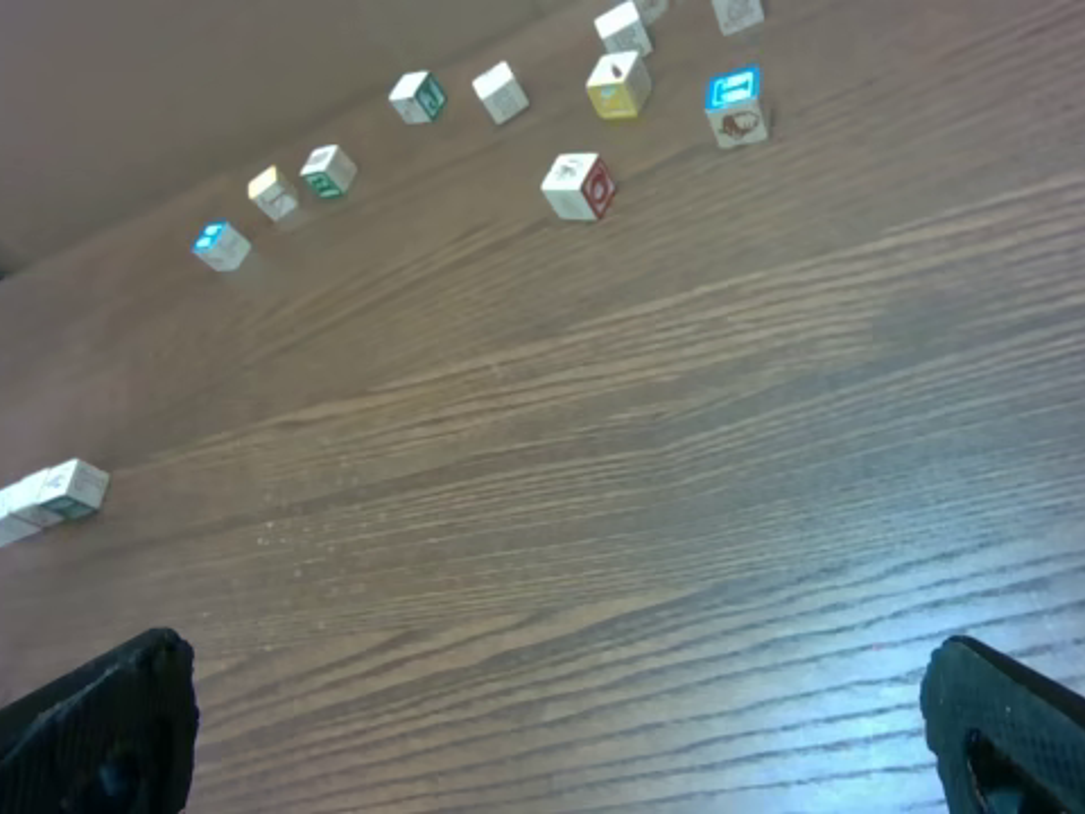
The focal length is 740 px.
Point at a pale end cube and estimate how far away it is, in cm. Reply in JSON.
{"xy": [579, 188], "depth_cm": 43.9}
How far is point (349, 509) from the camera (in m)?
0.423
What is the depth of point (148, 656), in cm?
8.4
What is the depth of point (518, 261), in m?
0.474
